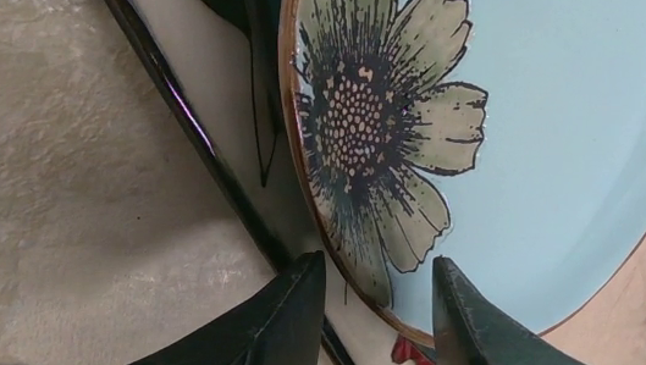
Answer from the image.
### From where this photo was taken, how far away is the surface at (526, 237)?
Somewhere near 18.6 centimetres.

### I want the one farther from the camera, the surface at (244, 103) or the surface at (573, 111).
I think the surface at (573, 111).

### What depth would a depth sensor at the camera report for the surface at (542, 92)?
The camera is 17.3 centimetres from the surface at (542, 92).

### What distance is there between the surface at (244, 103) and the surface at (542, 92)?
Around 10.2 centimetres, point to point.

